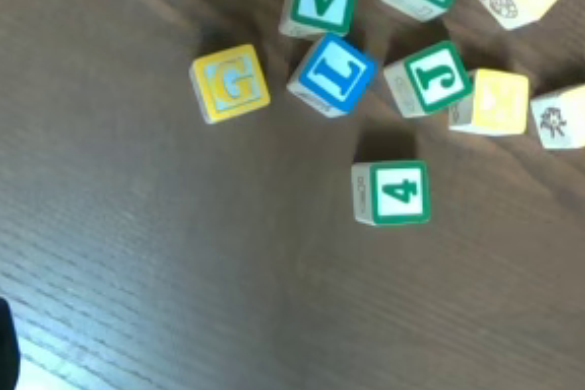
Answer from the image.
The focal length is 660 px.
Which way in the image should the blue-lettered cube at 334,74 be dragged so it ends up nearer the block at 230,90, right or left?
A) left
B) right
A
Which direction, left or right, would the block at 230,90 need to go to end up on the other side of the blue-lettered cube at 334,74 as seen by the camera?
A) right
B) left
A
